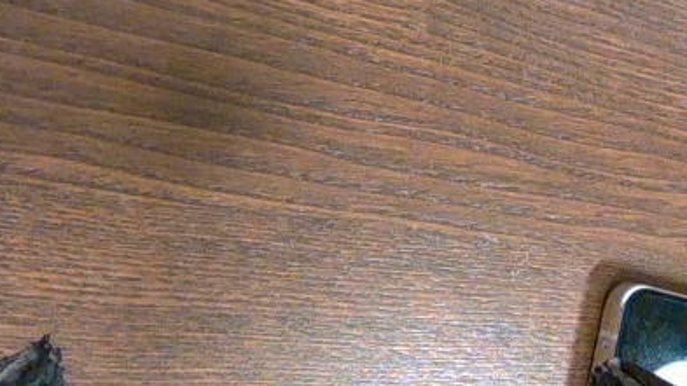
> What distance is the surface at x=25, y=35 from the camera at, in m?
0.119 m
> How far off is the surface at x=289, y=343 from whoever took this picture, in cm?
14.1 cm
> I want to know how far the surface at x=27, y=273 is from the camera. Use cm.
11.9 cm
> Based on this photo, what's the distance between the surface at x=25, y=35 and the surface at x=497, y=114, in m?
0.120 m
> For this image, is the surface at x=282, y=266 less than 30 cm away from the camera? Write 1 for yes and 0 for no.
1
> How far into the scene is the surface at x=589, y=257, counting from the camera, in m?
0.176 m
